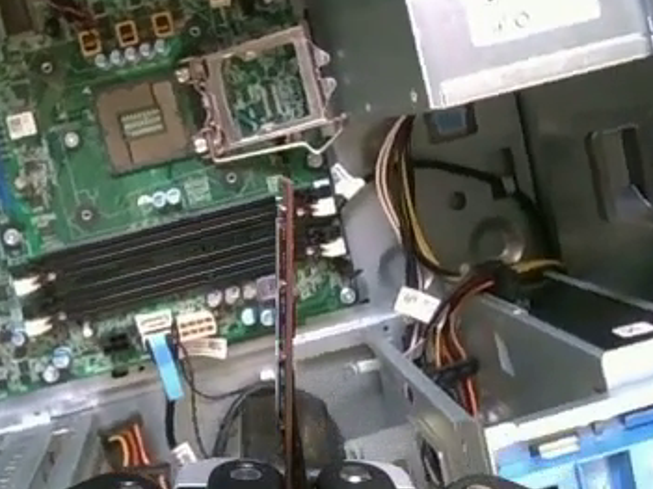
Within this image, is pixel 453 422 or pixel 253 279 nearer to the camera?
pixel 453 422

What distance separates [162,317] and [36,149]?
0.104 meters

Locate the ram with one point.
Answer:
(285, 326)

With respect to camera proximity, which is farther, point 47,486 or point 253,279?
point 253,279

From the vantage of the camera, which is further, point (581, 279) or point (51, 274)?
point (581, 279)

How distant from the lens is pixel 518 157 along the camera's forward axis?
0.404 metres

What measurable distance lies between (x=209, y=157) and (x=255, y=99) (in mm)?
37

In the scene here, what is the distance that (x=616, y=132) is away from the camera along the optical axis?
25.2 cm

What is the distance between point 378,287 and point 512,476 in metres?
0.165

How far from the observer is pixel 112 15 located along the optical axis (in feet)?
1.134

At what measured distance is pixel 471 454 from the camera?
0.890 ft

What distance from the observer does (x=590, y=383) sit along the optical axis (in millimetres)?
269

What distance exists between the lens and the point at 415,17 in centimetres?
23.2

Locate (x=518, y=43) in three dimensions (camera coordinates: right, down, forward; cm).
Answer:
(6.0, -6.4, 23.9)

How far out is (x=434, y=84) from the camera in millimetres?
236

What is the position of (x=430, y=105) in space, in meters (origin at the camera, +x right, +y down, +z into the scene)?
(0.032, -0.044, 0.236)

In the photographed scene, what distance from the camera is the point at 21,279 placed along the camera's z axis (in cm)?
33.5

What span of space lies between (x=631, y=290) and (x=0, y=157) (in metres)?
0.293
